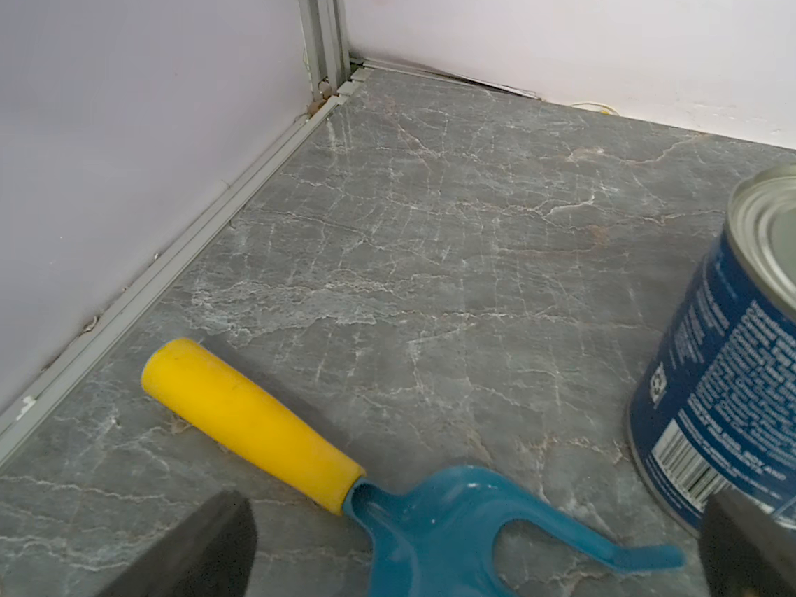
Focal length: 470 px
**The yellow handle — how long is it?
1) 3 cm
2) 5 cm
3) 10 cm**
3

